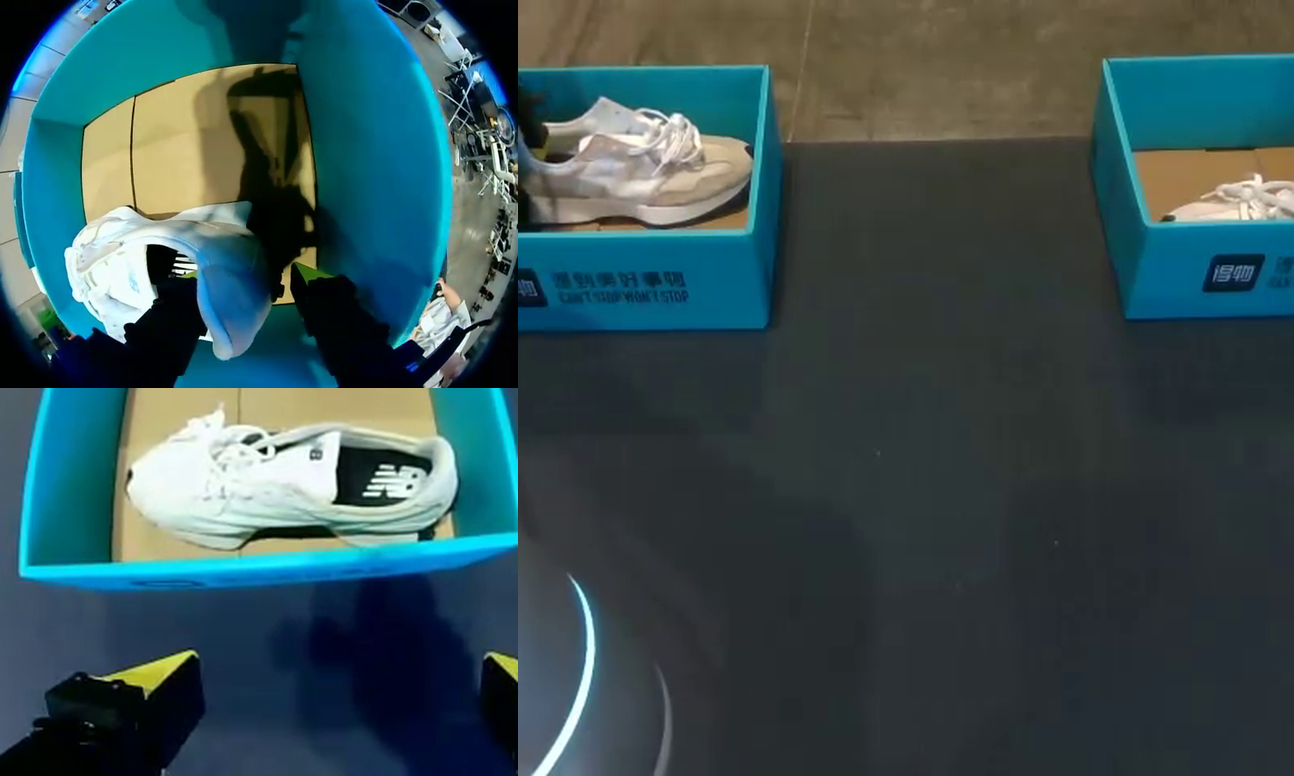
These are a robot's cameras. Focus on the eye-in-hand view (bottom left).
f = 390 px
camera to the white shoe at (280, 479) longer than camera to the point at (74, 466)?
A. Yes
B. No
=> B
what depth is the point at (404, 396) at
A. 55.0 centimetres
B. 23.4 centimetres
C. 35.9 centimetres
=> C
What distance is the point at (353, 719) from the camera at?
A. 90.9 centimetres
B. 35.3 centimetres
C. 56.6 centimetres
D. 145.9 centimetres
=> B
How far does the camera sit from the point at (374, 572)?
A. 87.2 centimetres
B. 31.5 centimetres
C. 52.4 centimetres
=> B
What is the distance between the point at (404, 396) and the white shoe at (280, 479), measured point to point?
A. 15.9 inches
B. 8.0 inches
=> B
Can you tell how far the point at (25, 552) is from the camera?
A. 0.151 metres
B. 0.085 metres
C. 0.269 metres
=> C
